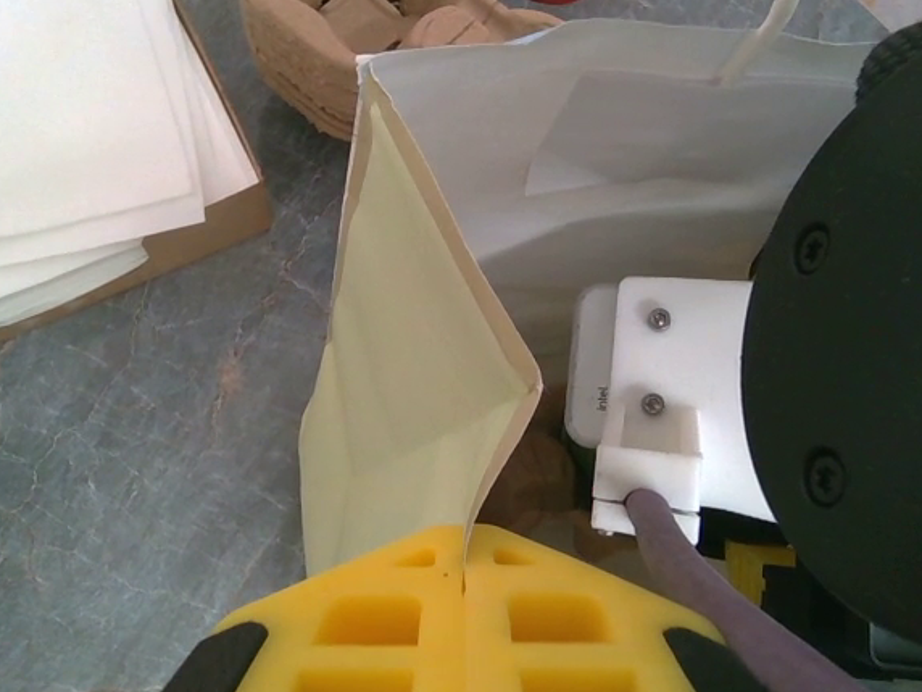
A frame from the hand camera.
The paper bag at x=415, y=368 lies roughly 3.5 centimetres from the fingertips.
